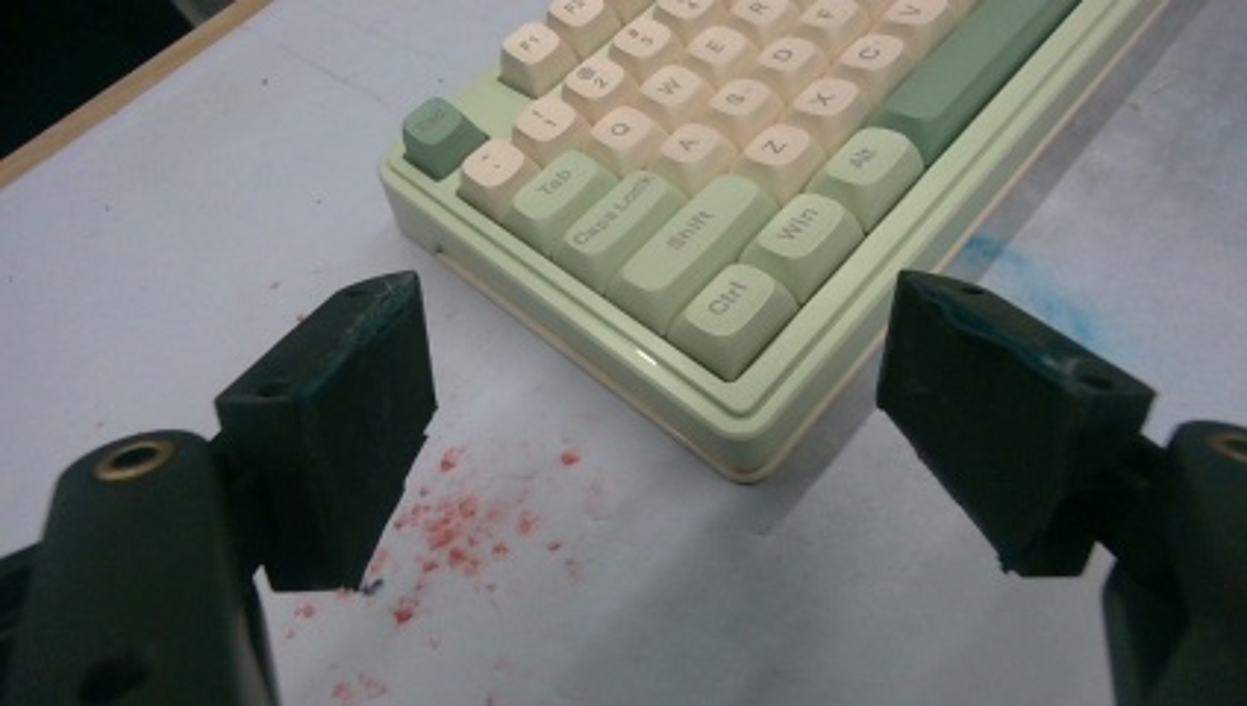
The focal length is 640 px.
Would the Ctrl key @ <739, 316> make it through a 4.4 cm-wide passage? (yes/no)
Yes
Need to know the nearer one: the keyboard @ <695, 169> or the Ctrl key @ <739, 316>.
The Ctrl key.
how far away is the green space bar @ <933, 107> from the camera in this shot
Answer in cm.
Maybe 14.3 cm.
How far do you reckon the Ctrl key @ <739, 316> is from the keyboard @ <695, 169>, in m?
The distance is about 0.044 m.
